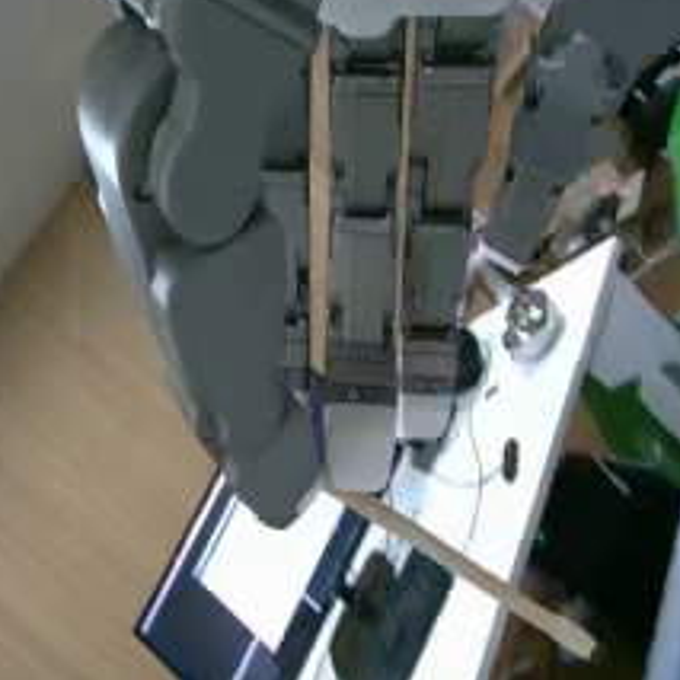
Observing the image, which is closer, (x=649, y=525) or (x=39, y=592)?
(x=649, y=525)

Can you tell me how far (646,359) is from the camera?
787 mm

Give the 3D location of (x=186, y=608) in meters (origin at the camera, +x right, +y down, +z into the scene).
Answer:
(-0.315, 0.416, 0.897)

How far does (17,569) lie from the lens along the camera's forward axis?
2245 mm

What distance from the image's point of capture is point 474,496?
0.791m

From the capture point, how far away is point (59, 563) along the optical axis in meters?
2.295

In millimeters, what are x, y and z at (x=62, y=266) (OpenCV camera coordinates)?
(-1595, -318, 2488)

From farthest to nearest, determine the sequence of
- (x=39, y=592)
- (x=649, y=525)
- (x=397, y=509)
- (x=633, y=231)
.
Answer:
(x=39, y=592) > (x=633, y=231) > (x=397, y=509) > (x=649, y=525)

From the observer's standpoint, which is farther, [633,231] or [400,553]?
[633,231]

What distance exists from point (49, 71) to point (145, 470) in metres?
1.575

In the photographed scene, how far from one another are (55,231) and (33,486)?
107.8 cm

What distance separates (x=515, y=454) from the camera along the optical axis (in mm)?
734

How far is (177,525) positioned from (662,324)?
7.894ft

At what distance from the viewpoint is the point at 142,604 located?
7.800 feet

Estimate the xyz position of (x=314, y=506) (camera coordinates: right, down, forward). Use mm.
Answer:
(-55, 269, 944)

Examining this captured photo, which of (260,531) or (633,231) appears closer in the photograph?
(260,531)

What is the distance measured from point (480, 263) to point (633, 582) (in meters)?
2.086

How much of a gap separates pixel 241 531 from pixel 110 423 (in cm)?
186.9

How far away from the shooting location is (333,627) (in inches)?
40.37

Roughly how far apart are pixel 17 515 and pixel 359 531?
221.6cm

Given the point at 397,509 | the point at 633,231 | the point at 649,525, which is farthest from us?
the point at 633,231

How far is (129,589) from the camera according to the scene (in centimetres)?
236.9

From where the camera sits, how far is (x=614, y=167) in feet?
6.630
